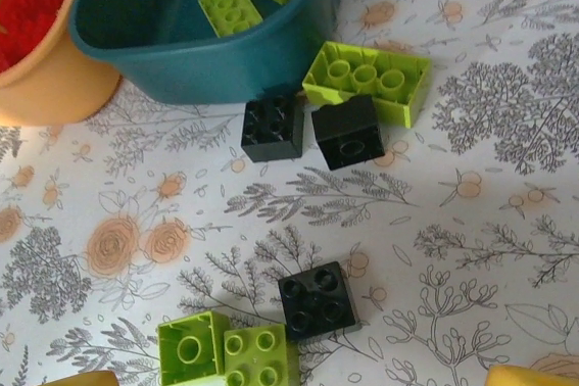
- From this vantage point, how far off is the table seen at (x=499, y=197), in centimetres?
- 19.6 centimetres or so.
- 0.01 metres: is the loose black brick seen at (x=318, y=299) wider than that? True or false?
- true
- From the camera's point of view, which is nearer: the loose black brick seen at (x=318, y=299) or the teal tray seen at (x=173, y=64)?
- The loose black brick, by the look of it.
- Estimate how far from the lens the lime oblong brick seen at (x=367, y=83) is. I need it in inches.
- 8.4 inches.
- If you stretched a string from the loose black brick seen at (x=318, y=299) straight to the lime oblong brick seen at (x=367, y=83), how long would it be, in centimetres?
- About 11.9 centimetres apart.
